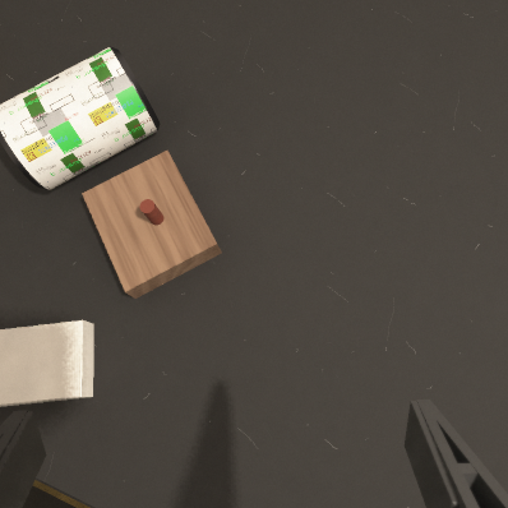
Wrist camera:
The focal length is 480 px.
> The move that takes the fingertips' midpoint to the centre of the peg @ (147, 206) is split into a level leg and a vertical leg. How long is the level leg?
16.3 cm
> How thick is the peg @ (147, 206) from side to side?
1.1 cm
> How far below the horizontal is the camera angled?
73°
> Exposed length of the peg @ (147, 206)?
2.5 cm
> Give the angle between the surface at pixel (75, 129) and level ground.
47°
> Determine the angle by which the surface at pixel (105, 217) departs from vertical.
90°
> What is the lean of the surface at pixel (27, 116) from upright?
81°
